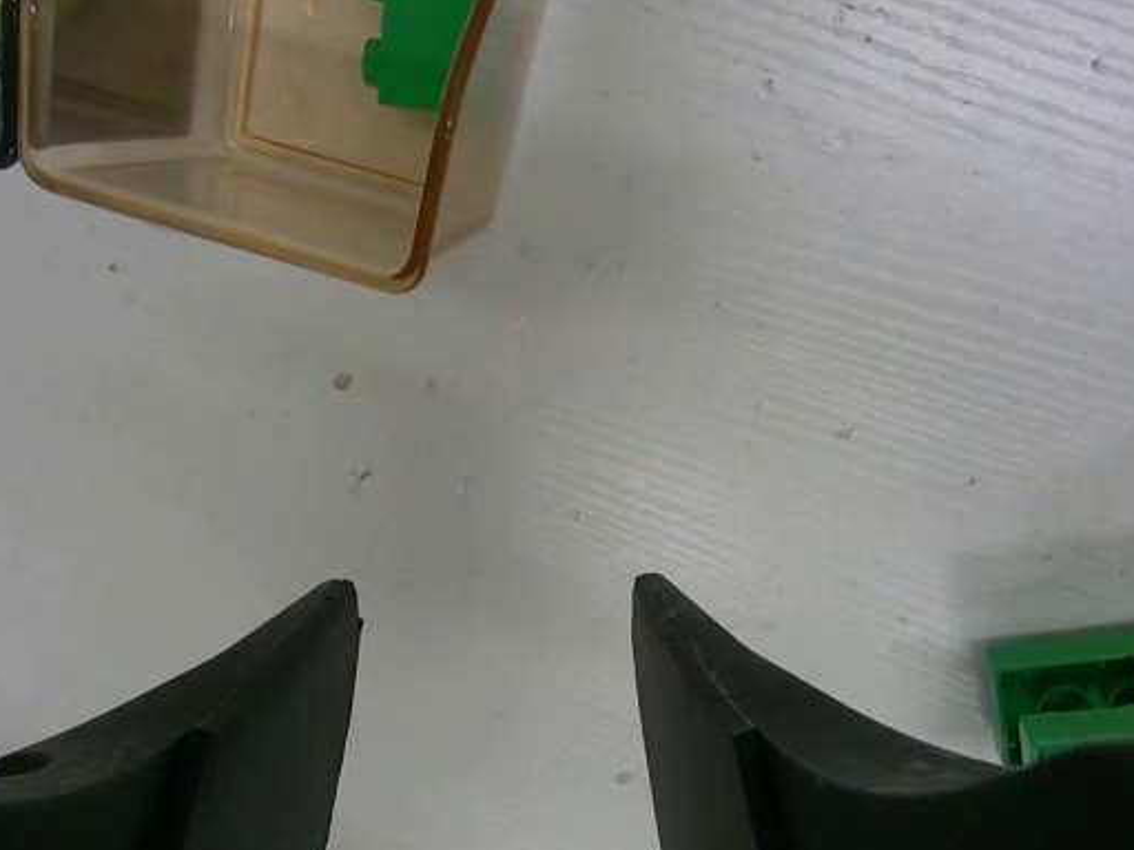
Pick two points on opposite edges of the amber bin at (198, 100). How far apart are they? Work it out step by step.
Real size ~ 10.1 cm
Edge pixels: (23, 118), (514, 118)
Size in pixels = 514 - 23 = 491 px
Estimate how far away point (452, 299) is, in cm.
22.1
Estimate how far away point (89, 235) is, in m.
0.233
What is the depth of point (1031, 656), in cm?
21.6
